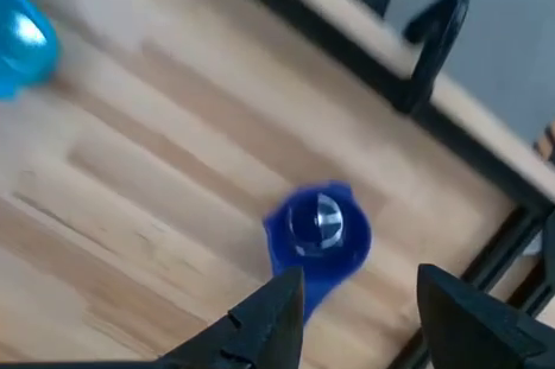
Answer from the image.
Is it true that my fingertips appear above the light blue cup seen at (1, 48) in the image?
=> No.
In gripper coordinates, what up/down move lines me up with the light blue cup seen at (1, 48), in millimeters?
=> 71 millimeters up.
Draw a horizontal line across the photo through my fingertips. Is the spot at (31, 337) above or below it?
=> Below.
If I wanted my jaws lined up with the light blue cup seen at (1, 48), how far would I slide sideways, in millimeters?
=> 232 millimeters to the left.
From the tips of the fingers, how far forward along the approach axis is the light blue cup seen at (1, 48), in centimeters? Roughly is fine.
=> 18 centimeters.
